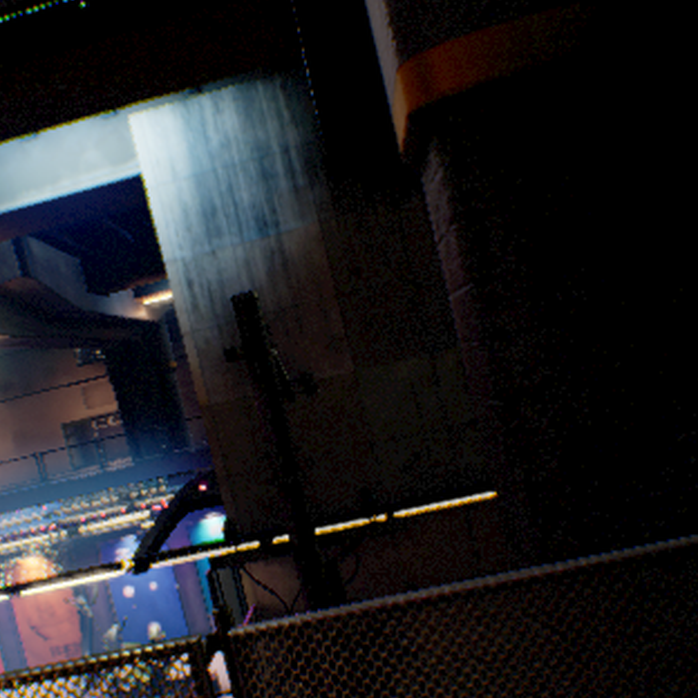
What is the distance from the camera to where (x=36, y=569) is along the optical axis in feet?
86.4

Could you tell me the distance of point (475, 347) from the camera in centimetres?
510

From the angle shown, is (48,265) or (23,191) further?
(48,265)

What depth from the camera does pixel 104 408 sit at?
47.3m

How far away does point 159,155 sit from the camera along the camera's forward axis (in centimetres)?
1435

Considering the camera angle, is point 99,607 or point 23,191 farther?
point 99,607

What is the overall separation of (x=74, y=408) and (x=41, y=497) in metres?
22.0

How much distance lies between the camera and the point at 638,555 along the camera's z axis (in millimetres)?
3023

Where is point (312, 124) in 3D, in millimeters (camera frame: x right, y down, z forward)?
(-783, -4382, 14280)

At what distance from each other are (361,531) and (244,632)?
7.95 ft

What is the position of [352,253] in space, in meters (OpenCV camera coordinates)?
(0.01, -1.86, 14.26)

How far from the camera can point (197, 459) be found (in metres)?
26.4

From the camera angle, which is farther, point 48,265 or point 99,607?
point 99,607

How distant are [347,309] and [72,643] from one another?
66.1 feet

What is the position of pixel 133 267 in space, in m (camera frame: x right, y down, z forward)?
(-7.92, -2.96, 25.66)

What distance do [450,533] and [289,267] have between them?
617 cm

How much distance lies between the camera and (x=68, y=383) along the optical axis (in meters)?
47.3

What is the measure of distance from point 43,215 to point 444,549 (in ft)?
36.3

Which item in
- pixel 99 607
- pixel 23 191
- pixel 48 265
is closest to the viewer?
pixel 23 191

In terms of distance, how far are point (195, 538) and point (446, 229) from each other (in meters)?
23.4

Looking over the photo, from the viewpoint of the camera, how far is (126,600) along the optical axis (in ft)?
86.1

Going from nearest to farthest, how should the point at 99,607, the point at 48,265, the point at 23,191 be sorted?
the point at 23,191
the point at 48,265
the point at 99,607

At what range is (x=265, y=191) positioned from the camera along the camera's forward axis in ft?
46.9
